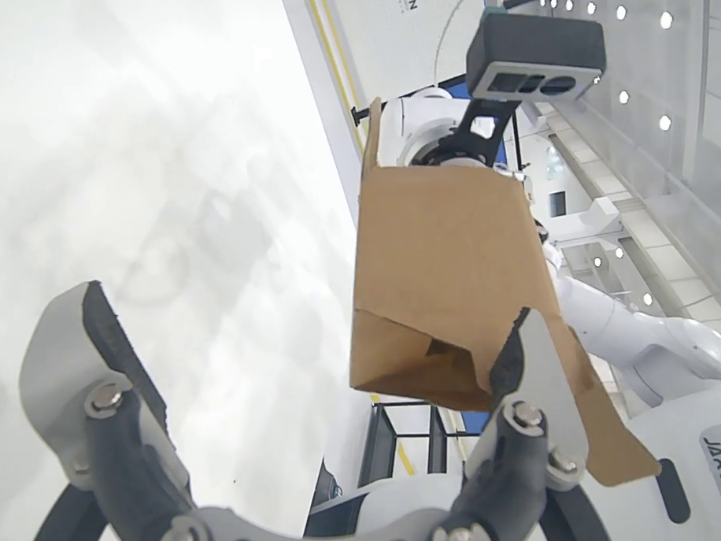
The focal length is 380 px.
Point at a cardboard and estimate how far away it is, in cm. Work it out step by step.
Location: (451, 257)
Endpoints: (350, 368), (547, 271)
Size in the image = sqrt((547 - 350)**2 + (368 - 271)**2) = 220 px
True size ~ 10.0 cm
Distance = focal length * true size / size in the image = 380 * 10.0 / 220 = 17.3 cm
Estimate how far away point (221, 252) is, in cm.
37.9
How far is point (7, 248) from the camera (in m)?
0.201
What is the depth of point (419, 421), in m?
2.923
